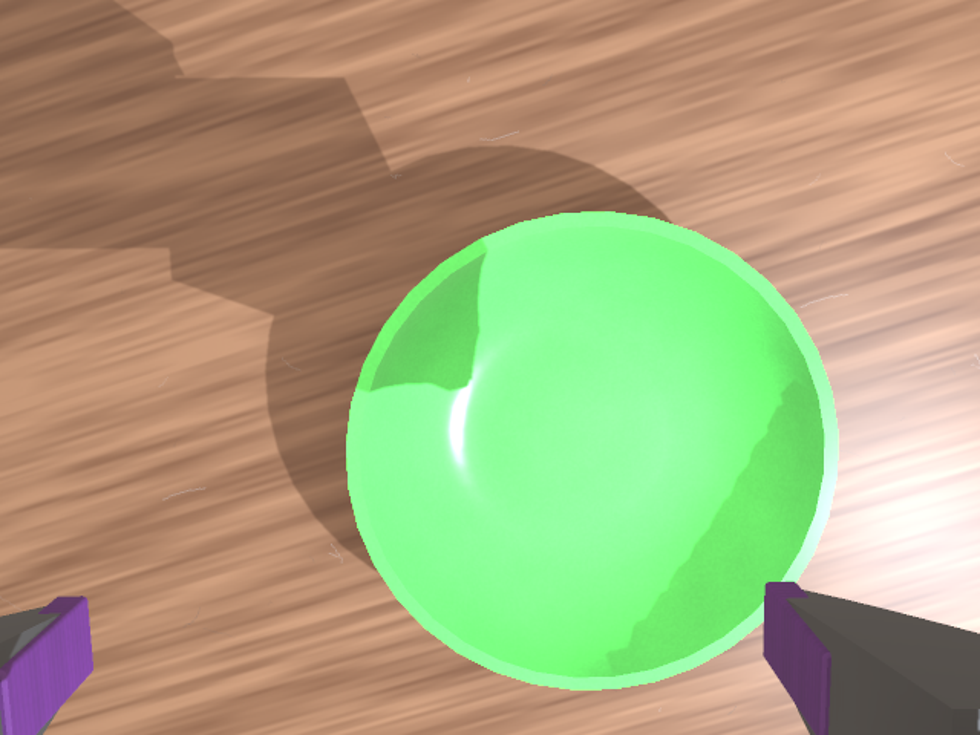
- which way to nudge the arm for the bowl at column 591, row 450, left or right
- right
- Can you confirm the jaws are lined up with the surface at column 623, row 541 to within 2 cm? True or false?
- false
- Give the lateral move that would center the gripper on the surface at column 898, row 415. Answer in cm.
- 11.0 cm to the right
- Operator question: how far should I jog the arm left/right and up/down to center on the surface at column 914, row 427, in cm?
- 11.4 cm to the right and 1.6 cm up
- Advance the TCP 4 cm along its approach direction: would it remain short of the surface at column 914, row 427? True or false?
- true
- i need the depth for the bowl at column 591, row 450
Answer in cm.
- roughly 21.8 cm
